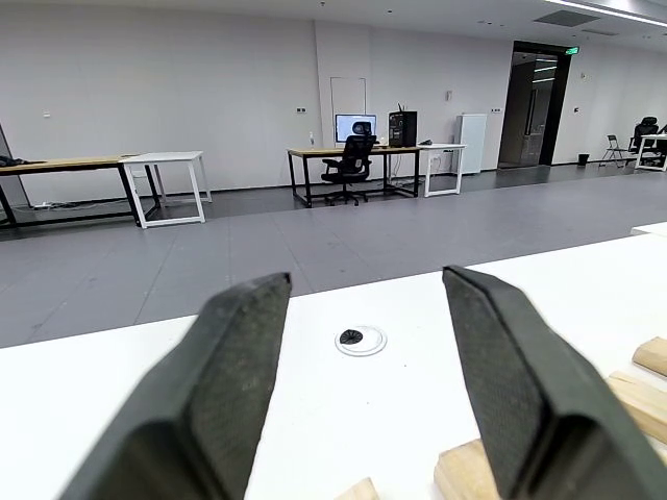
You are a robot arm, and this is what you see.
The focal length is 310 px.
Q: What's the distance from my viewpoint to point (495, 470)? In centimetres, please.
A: 7.0 cm
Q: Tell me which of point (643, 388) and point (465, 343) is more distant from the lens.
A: point (643, 388)
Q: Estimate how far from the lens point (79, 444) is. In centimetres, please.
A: 26.5 cm
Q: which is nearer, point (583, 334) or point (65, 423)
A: point (65, 423)
